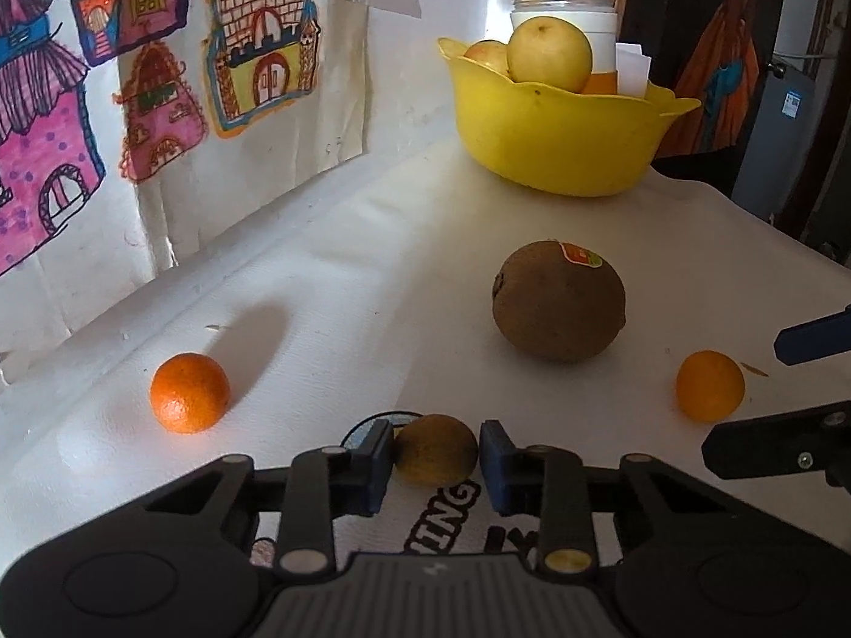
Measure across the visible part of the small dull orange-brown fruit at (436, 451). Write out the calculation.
Actual size ≈ 2.6 cm
Endpoints: (436, 414), (436, 488)
Size in the image = 488 − 414 = 74 px
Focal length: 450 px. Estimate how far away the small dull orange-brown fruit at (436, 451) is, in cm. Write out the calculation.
Depth = focal length × actual size ÷ size in the image = 450 × 2.6 ÷ 74 = 15.8 cm
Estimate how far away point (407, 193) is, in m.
0.321
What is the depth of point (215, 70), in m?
0.168
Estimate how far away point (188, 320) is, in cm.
20.5
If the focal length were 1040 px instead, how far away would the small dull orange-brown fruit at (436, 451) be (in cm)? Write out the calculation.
Depth = focal length × actual size ÷ size in the image = 1040 × 2.6 ÷ 74 = 36.5 cm
